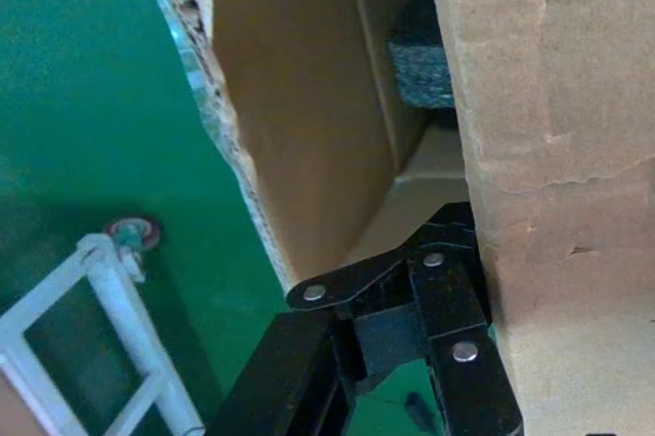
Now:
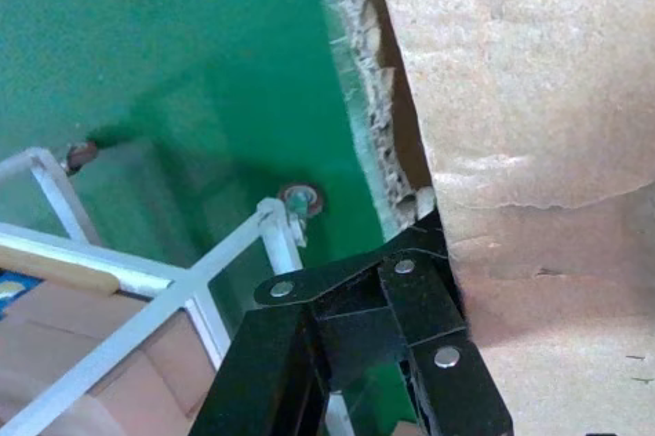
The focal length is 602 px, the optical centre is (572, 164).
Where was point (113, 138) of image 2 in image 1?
out of view
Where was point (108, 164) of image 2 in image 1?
out of view
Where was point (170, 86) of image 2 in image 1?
out of view
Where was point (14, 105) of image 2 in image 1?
out of view
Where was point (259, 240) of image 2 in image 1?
[84, 281]
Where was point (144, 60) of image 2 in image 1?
out of view
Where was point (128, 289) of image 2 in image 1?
out of view
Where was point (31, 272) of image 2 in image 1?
out of view
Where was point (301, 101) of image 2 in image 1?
[117, 125]
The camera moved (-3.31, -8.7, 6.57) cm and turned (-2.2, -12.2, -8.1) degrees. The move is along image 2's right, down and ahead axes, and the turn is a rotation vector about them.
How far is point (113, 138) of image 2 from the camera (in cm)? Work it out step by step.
Same point in image 1: out of view, so can't triangulate
Estimated depth ≈ 133.6 cm
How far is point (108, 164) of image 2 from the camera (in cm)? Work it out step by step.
Same point in image 1: out of view, so can't triangulate
Estimated depth ≈ 139.3 cm
